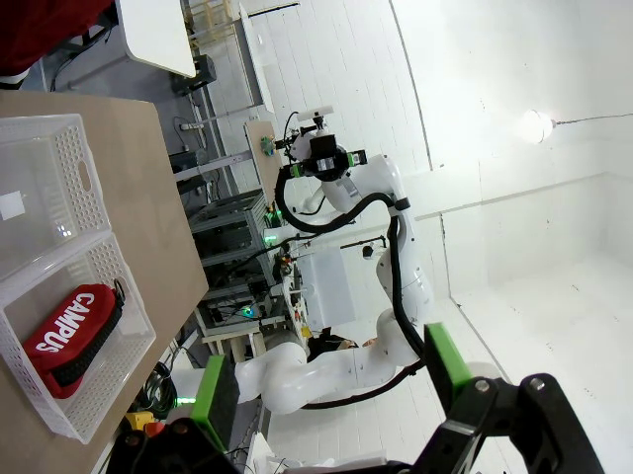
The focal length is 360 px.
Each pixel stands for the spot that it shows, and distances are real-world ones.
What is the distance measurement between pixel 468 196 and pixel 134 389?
4697mm

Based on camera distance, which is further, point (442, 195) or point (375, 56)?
point (442, 195)

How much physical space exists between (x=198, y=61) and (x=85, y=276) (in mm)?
3274

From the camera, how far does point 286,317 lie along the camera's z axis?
2876 millimetres

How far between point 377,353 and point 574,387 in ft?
10.597

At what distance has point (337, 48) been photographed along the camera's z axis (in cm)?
389.7

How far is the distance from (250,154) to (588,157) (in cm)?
487.4

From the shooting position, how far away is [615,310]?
340.6cm

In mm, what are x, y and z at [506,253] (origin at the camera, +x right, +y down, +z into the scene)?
(2773, 149, 4784)

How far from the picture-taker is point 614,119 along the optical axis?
11.931 ft

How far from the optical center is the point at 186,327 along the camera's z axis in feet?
8.534

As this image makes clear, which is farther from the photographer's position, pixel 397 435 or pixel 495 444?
pixel 397 435

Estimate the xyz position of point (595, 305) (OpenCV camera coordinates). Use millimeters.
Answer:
(3655, 822, 3674)

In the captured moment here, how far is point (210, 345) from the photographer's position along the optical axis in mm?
2926

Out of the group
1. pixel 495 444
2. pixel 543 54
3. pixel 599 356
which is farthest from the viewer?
pixel 543 54

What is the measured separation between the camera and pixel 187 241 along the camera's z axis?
3.336ft

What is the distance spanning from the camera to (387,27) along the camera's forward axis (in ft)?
12.465

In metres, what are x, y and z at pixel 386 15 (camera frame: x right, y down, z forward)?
(0.839, -2.799, 3.744)

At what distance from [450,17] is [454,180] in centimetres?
217.2

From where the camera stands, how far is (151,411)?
2.574ft

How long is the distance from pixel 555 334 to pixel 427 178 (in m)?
2.557

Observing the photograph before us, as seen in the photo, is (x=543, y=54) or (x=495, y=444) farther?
(x=543, y=54)

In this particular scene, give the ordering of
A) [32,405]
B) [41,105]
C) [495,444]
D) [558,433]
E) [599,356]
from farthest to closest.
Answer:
1. [599,356]
2. [495,444]
3. [41,105]
4. [32,405]
5. [558,433]
